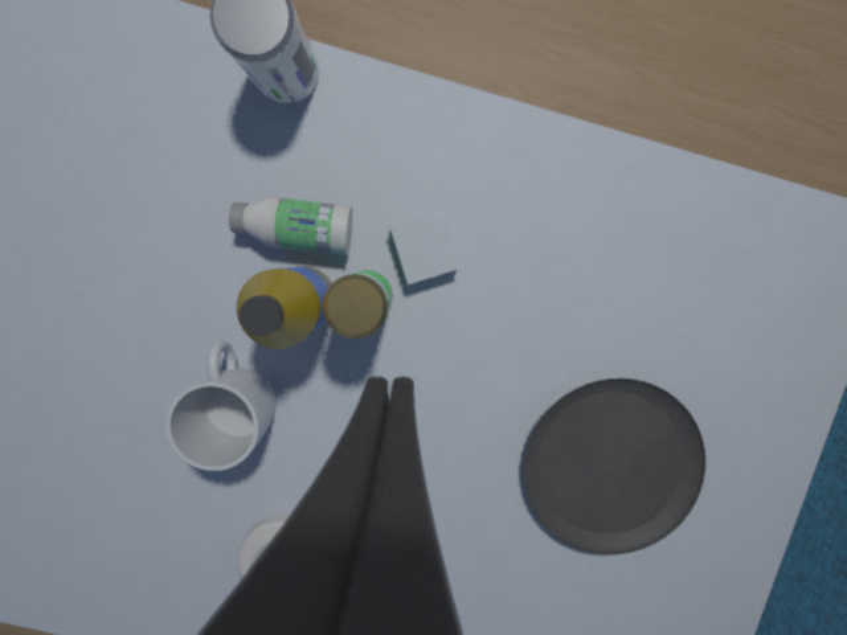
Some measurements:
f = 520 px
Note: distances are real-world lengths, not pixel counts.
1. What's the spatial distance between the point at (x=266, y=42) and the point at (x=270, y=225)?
about 0.16 m
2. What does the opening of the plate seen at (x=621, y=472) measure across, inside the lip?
about 0.20 m
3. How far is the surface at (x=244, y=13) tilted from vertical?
about 90 deg
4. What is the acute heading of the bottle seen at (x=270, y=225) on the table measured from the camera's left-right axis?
about 7 deg
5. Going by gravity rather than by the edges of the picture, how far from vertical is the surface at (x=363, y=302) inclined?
about 90 deg
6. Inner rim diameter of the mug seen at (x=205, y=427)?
about 0.08 m
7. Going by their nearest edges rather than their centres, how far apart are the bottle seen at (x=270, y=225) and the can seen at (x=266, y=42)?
about 0.09 m
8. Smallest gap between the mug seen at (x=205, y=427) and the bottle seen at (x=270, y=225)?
about 0.10 m
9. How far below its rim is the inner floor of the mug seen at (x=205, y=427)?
about 0.07 m
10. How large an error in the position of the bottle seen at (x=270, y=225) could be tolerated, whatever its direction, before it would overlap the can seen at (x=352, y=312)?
about 0.02 m
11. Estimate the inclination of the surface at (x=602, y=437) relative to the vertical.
about 90 deg
